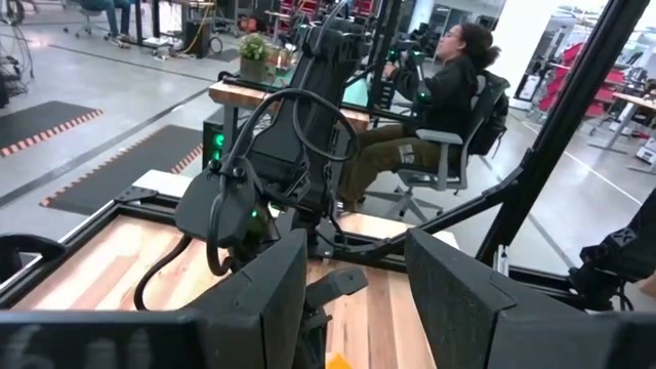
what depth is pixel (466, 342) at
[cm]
6.9 centimeters
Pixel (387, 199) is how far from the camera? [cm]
250.4 centimeters
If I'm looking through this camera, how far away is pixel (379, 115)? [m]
1.702 meters
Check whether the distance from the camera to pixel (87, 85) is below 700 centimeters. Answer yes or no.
yes
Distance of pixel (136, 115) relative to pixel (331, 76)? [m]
3.406 meters
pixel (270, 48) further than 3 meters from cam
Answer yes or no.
no
